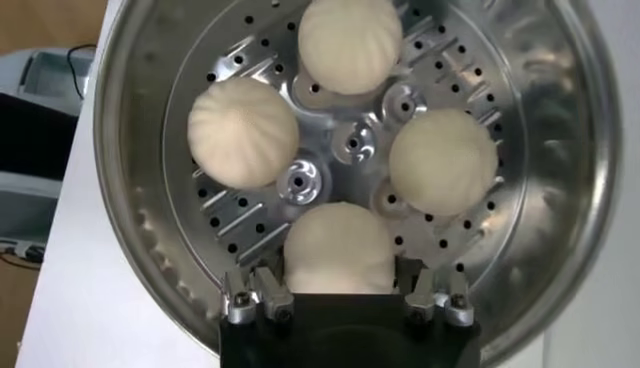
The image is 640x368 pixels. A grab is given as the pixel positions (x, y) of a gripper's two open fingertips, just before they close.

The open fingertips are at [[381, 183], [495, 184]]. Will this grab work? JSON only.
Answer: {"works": true}

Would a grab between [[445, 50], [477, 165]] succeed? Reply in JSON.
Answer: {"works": false, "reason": "finger_hits_object"}

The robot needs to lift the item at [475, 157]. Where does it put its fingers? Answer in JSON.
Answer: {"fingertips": [[417, 106], [460, 221]]}

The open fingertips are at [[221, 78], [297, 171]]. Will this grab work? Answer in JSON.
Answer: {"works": true}

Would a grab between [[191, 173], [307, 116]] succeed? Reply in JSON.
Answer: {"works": true}

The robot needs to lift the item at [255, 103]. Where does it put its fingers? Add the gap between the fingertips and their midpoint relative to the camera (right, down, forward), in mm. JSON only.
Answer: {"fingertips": [[191, 169], [295, 101]], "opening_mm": 86, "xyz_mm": [-55, -36, 230]}

